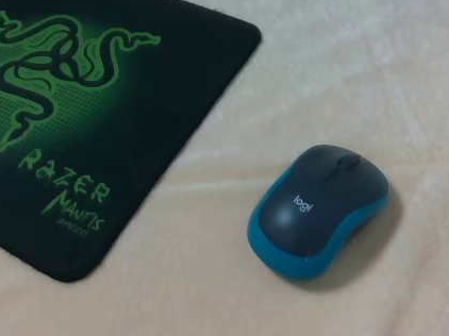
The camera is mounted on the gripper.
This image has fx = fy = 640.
Q: Is the mouse less than 0.2 meters from where the fingers end? Yes or no?
A: No
